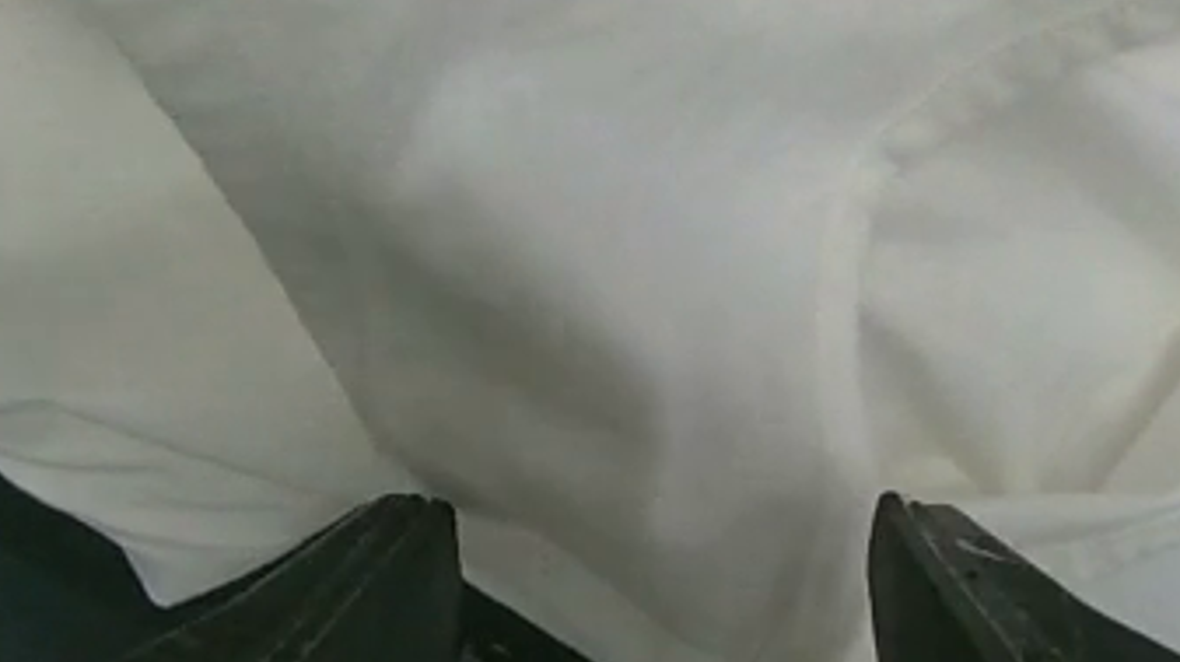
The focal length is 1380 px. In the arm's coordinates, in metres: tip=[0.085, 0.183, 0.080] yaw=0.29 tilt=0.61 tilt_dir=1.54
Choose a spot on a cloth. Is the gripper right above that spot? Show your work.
Cloth: pixel (663, 33)
Where the gripper would land: (615, 458)
Error right in the image: about 0.006 m
Error up in the image: about 0.049 m
Image right, in the arm's axes = (cos(yaw), sin(yaw)) = (cos(0.29), sin(0.29)) = (0.958, 0.286)
Image up, in the arm's axes = (-sin(yaw), cos(yaw)) = (-0.286, 0.958)
Move = error right * image right + error up * image up = 0.006 * (0.958, 0.286) + 0.049 * (-0.286, 0.958) = (-0.008, 0.049) m
Target = tip + move = (0.085, 0.183) + (-0.008, 0.049) = (0.077, 0.232) m
Distance to move = sqrt((-0.008)^2 + 0.049^2) = 0.050 m
Lined up (within 0.02 m)? 0.050 >= 0.02, so no
